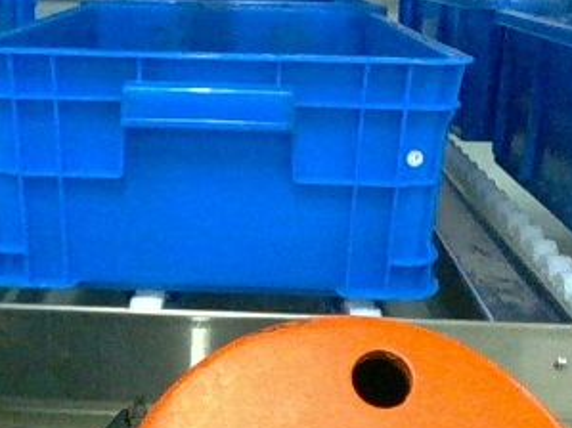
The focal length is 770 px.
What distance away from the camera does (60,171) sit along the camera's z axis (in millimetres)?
477

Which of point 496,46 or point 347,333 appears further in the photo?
point 496,46

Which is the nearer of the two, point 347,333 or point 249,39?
point 347,333

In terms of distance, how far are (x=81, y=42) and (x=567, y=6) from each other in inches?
21.62

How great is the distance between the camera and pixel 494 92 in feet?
2.994

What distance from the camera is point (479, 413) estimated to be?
7.0 centimetres

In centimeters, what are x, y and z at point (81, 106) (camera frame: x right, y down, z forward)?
(-12.5, -6.6, 46.4)

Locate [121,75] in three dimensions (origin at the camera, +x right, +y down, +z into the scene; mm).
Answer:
(-99, -83, 459)

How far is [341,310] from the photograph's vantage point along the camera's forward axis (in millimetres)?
533

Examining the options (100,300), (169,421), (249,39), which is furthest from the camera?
(249,39)

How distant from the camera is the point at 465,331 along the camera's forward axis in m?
0.466

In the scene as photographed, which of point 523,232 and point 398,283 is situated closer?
point 398,283

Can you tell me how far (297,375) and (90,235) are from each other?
0.449 metres

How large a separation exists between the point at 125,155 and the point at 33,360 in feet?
0.459

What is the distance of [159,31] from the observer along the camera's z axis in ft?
2.824

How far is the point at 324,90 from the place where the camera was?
0.468 meters

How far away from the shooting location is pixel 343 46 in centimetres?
87.2

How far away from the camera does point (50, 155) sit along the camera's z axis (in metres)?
0.475

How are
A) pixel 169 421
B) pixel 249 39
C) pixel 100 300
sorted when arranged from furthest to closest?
1. pixel 249 39
2. pixel 100 300
3. pixel 169 421

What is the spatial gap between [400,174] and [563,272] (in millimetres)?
201

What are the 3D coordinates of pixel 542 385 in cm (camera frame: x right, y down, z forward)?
(15.9, 10.8, 48.6)

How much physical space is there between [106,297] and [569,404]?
31.3cm

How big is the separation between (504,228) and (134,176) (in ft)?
1.344
